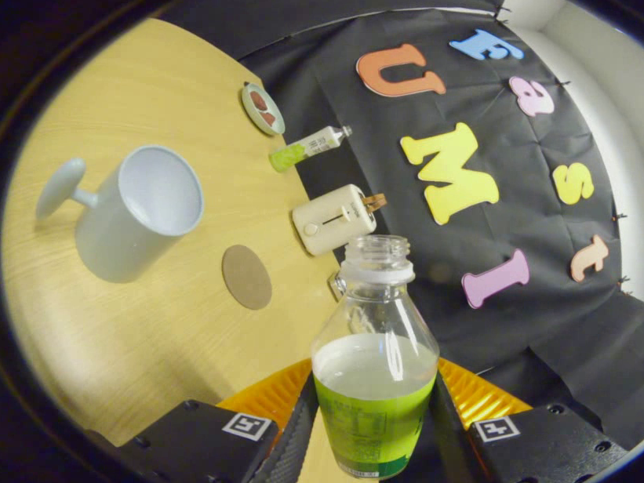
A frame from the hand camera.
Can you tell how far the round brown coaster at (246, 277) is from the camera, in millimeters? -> I'd say 348 mm.
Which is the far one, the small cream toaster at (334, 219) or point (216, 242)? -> the small cream toaster at (334, 219)
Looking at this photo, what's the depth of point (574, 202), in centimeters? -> Around 56.8 cm.
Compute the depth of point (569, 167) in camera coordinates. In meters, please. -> About 0.546 m from the camera.
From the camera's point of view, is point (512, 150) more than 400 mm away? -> yes
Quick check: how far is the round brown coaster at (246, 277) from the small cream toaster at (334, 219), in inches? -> Roughly 9.6 in.
